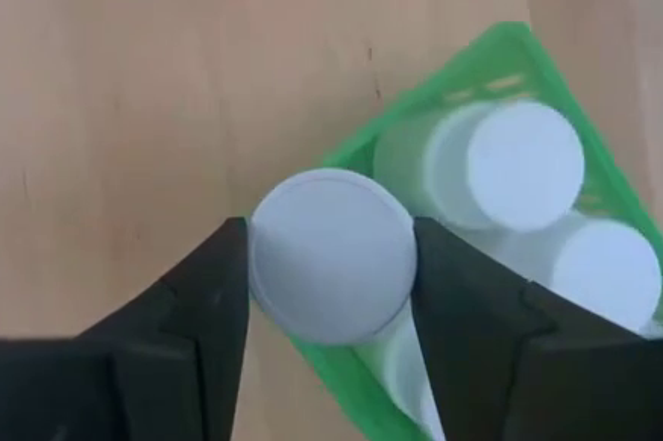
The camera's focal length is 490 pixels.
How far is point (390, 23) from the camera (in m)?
0.20
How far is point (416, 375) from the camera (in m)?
0.13
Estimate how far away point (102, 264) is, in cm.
18.9
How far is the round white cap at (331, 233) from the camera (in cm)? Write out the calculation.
Real size ≈ 3.5 cm
Opposite edges: (329, 168), (335, 344)
Apparent size = √((335 - 329)² + (344 - 168)²) = 176 px
Depth = focal length · real size / apparent size = 490 · 3.5 / 176 = 9.7 cm
